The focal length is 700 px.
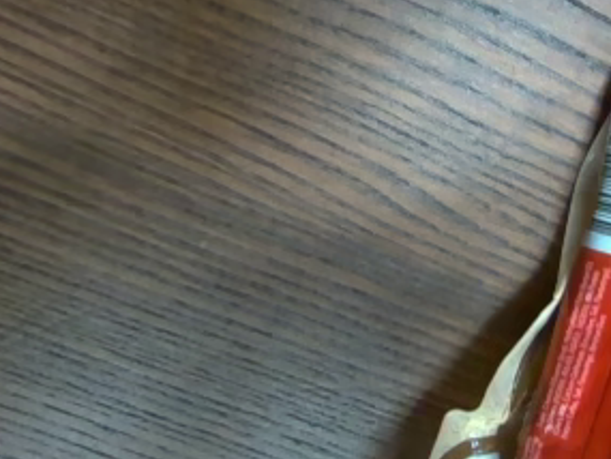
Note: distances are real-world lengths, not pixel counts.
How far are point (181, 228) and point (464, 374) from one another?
0.257 ft

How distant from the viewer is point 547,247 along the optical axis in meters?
0.165

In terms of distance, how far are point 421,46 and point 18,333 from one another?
0.116m

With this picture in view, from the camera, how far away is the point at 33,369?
172mm

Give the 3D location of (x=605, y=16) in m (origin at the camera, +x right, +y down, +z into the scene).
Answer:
(0.067, -0.048, 0.152)

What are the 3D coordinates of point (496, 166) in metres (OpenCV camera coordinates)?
(0.045, -0.015, 0.160)

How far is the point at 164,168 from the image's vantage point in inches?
6.31

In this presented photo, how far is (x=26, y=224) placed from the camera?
16.3 cm

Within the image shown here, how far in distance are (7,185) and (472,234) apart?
0.353ft

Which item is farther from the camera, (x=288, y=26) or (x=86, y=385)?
(x=86, y=385)

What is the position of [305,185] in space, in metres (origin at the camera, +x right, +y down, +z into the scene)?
(0.000, -0.010, 0.161)

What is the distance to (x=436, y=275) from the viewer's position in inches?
6.57

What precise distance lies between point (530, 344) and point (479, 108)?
0.186 ft

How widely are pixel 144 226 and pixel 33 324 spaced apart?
0.121ft

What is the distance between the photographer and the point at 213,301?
0.551 feet

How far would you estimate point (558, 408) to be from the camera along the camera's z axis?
154 mm

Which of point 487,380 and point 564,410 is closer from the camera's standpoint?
point 564,410

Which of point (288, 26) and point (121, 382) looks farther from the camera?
point (121, 382)

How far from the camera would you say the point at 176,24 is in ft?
0.502

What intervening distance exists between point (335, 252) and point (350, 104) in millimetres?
35

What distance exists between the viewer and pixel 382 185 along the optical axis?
0.161 meters
